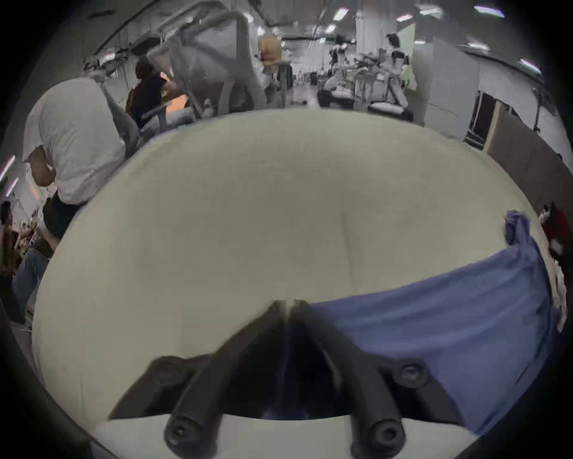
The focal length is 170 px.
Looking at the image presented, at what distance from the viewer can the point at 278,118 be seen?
0.466 m

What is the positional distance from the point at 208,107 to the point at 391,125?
778mm

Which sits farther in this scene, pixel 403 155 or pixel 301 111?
pixel 301 111

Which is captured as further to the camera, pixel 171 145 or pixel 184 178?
pixel 171 145

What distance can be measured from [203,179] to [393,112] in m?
2.699

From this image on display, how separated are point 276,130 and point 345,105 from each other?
3.061 metres

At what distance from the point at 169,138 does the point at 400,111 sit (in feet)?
8.938

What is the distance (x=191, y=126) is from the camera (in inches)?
23.54

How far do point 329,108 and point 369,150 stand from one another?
3113 millimetres

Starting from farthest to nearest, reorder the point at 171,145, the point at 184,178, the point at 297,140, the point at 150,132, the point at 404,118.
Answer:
the point at 404,118, the point at 150,132, the point at 171,145, the point at 297,140, the point at 184,178

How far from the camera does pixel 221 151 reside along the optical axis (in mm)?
329

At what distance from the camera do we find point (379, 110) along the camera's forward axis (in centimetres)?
178.8

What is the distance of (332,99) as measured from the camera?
2.391 meters

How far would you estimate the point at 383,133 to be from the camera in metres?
0.375

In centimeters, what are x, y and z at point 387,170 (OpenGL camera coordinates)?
(17.0, 10.0, -24.5)

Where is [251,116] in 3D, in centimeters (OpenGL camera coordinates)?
(-13.2, 42.3, -53.3)

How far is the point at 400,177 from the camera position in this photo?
23.5 cm

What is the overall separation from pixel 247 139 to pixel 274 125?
11.8 centimetres

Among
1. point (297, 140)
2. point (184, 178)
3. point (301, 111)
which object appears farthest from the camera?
point (301, 111)

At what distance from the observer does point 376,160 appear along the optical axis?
0.267 metres

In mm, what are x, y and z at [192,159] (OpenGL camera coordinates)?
(-211, 159, -323)

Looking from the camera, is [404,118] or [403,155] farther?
[404,118]

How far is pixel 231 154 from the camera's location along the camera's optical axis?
1.014 feet
